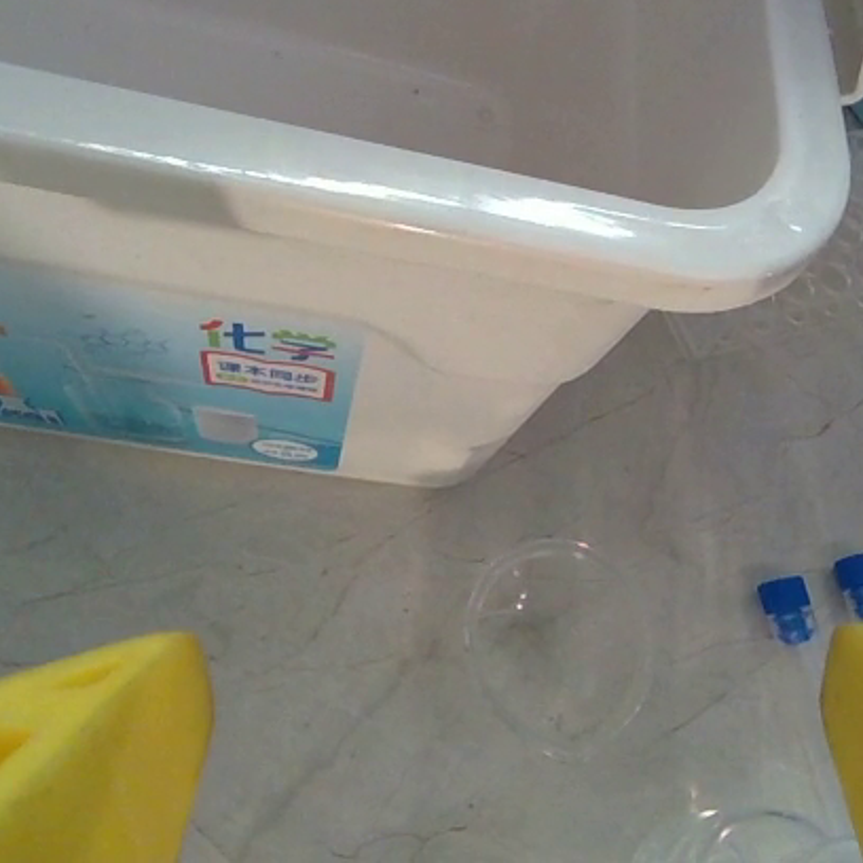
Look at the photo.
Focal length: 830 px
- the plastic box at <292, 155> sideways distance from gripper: left by 29 millimetres
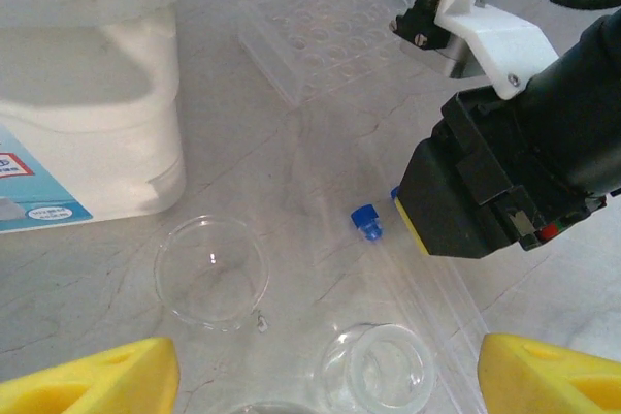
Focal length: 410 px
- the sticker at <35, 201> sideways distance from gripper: left by 133 millimetres
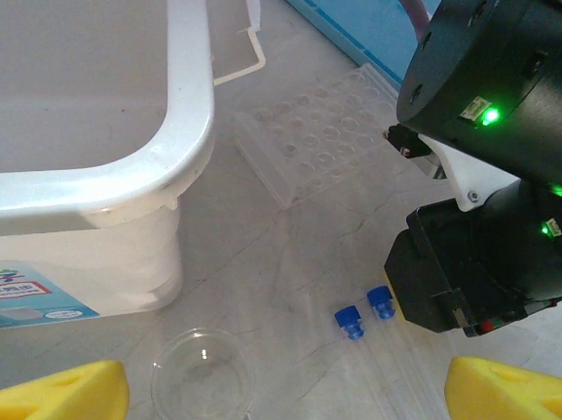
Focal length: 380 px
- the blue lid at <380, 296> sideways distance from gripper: right by 66 millimetres
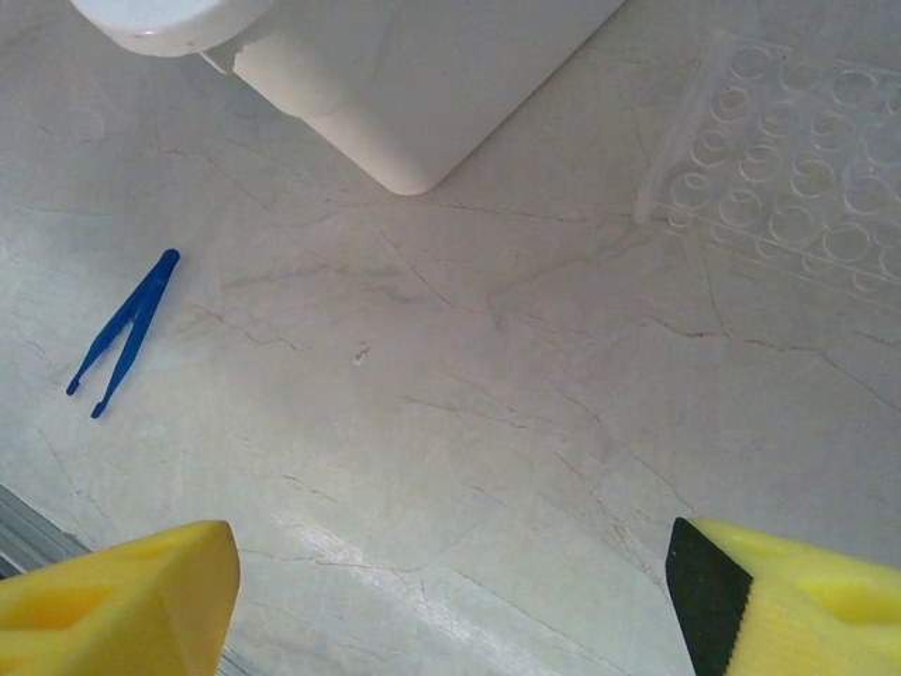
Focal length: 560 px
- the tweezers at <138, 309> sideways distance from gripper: left by 180 millimetres
